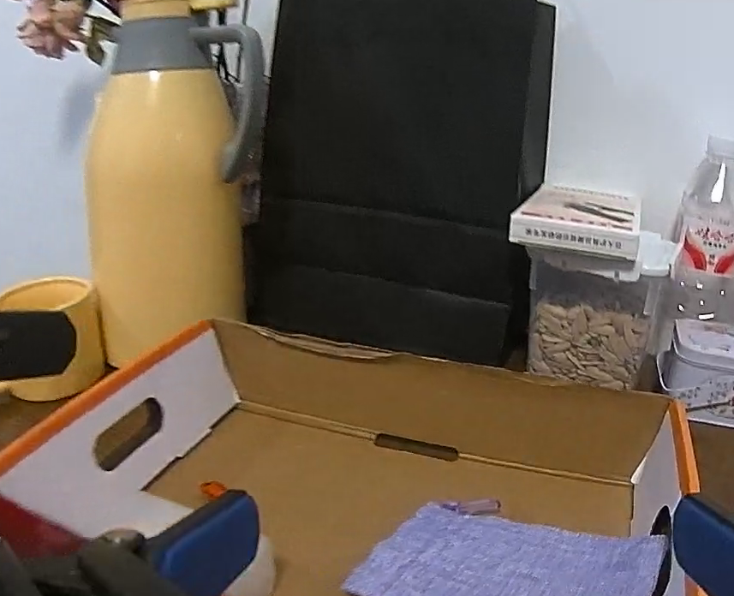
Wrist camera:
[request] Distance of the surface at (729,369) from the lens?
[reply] Close to 43.9 cm.
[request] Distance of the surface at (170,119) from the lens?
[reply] Close to 47.3 cm.
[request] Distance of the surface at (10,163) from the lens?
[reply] Close to 93.4 cm.
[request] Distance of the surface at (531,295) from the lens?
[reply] Close to 51.0 cm.
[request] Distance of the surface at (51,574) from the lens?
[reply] Close to 8.1 cm.
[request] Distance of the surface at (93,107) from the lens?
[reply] Close to 82.0 cm.
